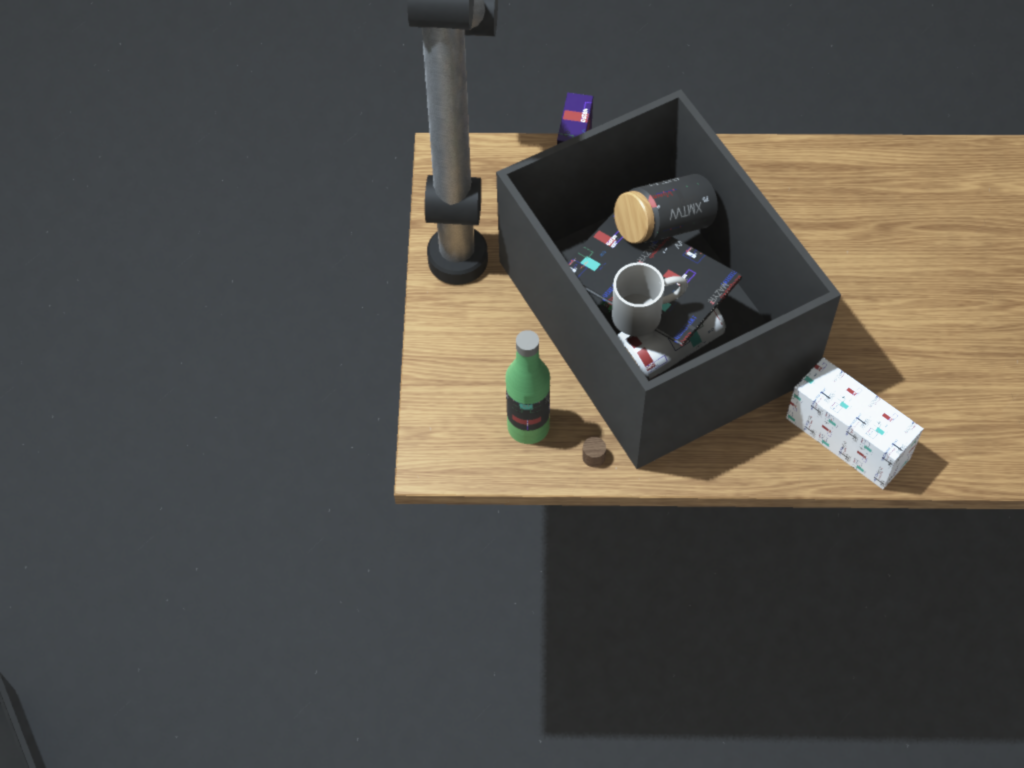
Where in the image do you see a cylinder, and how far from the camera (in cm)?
[594,452], 222.2 cm

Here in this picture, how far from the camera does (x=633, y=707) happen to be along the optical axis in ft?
9.620

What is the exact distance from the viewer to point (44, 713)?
115.84 inches

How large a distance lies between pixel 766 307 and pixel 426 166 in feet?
1.900

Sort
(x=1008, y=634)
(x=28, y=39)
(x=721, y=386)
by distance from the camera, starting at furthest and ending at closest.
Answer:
(x=28, y=39)
(x=1008, y=634)
(x=721, y=386)

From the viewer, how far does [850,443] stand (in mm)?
2197

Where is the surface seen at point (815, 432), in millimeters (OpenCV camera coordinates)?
(423, 68, 2245)

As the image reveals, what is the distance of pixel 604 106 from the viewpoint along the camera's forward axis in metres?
3.632

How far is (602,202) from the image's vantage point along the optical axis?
2412 mm

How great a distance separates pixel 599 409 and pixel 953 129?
167.6cm

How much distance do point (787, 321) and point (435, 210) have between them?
1.702 ft

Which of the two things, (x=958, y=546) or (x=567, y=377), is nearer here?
(x=567, y=377)

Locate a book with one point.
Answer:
[670, 262]

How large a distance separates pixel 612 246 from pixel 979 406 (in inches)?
22.36

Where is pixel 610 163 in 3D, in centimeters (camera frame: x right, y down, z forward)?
(14.3, -32.0, 233.7)

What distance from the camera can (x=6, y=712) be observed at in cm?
284.1

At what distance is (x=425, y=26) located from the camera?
197.0 cm

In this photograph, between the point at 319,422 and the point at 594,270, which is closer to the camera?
the point at 594,270

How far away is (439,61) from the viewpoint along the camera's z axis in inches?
79.69
